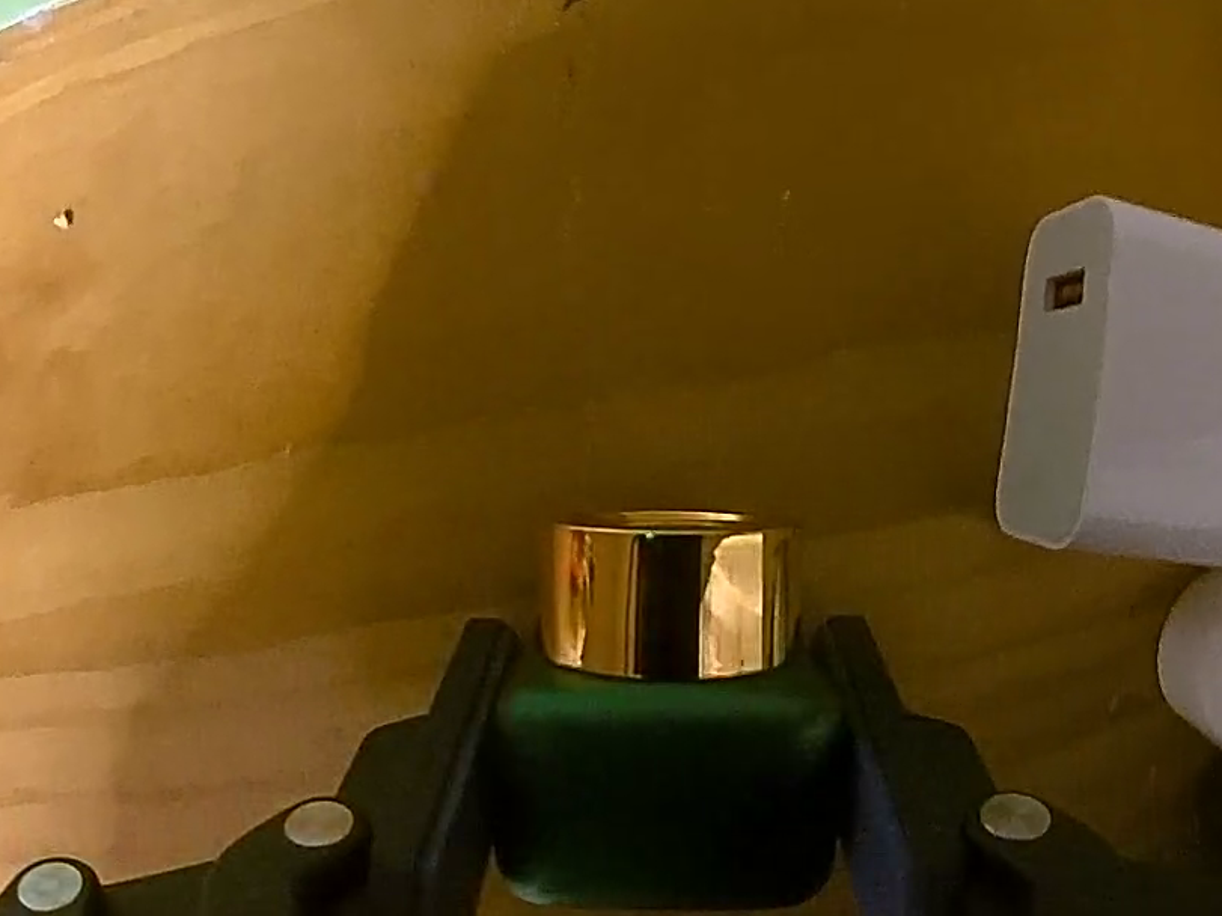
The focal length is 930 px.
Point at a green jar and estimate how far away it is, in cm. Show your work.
Location: (669, 751)
Edge pixels: (497, 711), (841, 711)
Size in the image = 841 - 497 = 344 px
Real size ≈ 3.5 cm
Depth = focal length * real size / size in the image = 930 * 3.5 / 344 = 9.5 cm
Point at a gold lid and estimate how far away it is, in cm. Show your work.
Location: (653, 594)
Edge pixels: (547, 595), (794, 595)
Size in the image = 794 - 547 = 247 px
Real size ≈ 2.6 cm
Depth = focal length * real size / size in the image = 930 * 2.6 / 247 = 9.8 cm
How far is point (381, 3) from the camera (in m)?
0.12
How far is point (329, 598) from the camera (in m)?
0.12
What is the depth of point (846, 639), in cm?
10.7
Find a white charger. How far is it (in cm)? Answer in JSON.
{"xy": [1204, 383], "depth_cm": 10.2}
